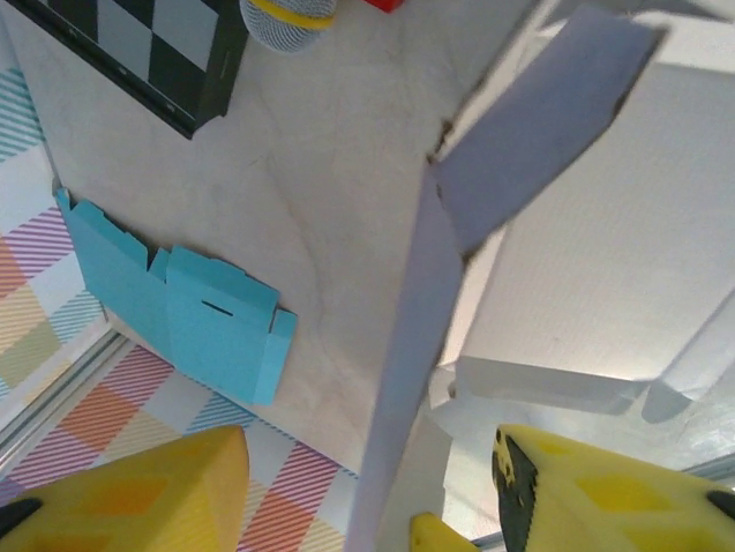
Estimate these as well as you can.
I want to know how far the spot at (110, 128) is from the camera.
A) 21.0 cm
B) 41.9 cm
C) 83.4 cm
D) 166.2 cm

B) 41.9 cm

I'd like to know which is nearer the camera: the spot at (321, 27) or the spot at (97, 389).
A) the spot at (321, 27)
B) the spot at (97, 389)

A) the spot at (321, 27)

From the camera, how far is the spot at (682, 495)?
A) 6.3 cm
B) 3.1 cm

A) 6.3 cm

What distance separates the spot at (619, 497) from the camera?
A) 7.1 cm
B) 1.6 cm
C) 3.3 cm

A) 7.1 cm

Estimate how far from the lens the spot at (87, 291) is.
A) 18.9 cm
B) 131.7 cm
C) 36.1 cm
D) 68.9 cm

D) 68.9 cm

